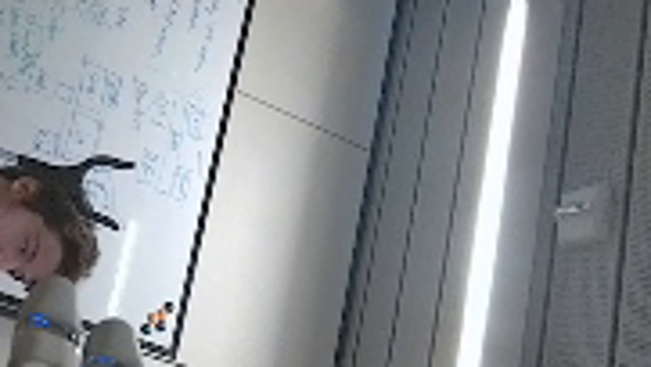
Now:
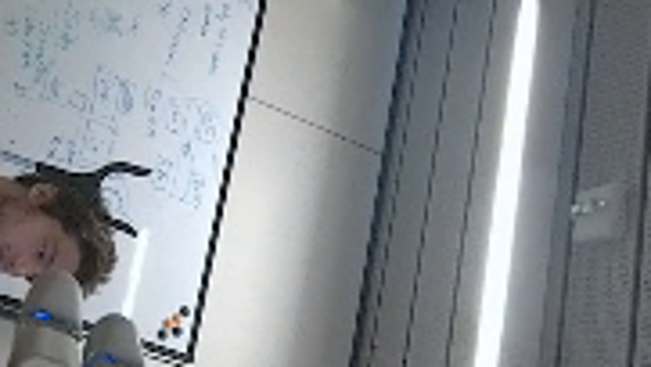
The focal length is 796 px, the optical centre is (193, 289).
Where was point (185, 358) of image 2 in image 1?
[170, 352]
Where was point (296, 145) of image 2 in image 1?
[284, 140]
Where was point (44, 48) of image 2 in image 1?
[31, 39]
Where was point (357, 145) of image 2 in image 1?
[346, 141]
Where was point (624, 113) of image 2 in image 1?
[609, 115]
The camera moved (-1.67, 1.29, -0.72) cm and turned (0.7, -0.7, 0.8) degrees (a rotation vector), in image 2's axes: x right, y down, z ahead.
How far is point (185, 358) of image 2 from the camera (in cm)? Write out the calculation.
In image 1: (170, 352)
Lens distortion: small
Without the rotation = (170, 352) rotated by (-0.7, 0.7, -0.8) degrees = (181, 362)
Parallax in x = 181 - 185 = -4 px, too small to triangulate
Depth ≈ 222.2 cm
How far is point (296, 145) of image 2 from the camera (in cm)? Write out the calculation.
In image 1: (284, 140)
Lens distortion: small, but non-square pixels can throw off triangulation
Depth ≈ 274.6 cm
